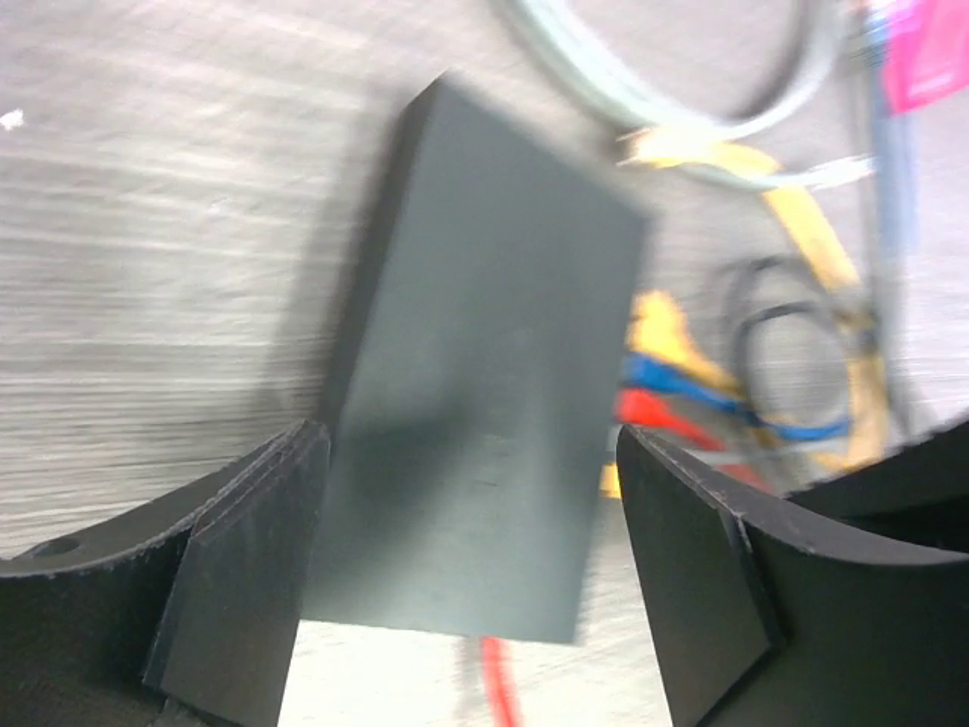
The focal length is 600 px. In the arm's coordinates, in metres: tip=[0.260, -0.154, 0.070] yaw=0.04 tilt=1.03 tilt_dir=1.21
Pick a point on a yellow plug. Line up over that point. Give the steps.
Yellow plug: pixel (657, 332)
Spot straight below the gripper: (425, 433)
Gap right in the image ≈ 0.107 m
Gap up in the image ≈ 0.035 m
Image right, in the arm's axes = (cos(yaw), sin(yaw)) = (cos(0.04), sin(0.04)) = (0.999, 0.040)
Image up, in the arm's axes = (-sin(yaw), cos(yaw)) = (-0.040, 0.999)
Move = gap right × image right + gap up × image up = 0.107 × (0.999, 0.040) + 0.035 × (-0.040, 0.999) = (0.105, 0.039) m
Goal = tip + move = (0.260, -0.154) + (0.105, 0.039) = (0.365, -0.115) m
Distance to move = √(0.105² + 0.039²) = 0.112 m
Already lined up (within 0.02 m)? 0.112 ≥ 0.02, so no
